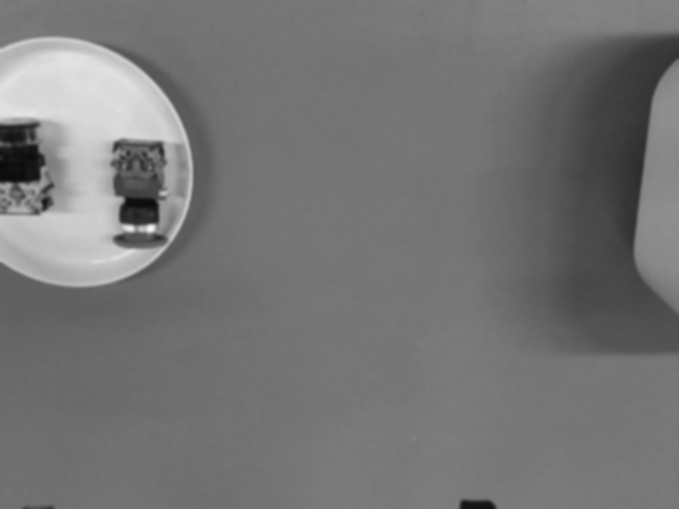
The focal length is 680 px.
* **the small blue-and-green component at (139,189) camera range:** 19.1 in.
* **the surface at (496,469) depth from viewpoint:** 24.1 in.
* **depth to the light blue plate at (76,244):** 20.6 in.
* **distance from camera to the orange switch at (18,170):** 18.7 in.
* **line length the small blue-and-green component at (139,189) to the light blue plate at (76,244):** 3.2 in.
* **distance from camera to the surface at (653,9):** 19.7 in.
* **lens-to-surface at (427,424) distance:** 23.4 in.
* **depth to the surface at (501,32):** 19.6 in.
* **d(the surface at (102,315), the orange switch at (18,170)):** 5.3 in.
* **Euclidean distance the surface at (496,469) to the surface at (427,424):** 3.1 in.
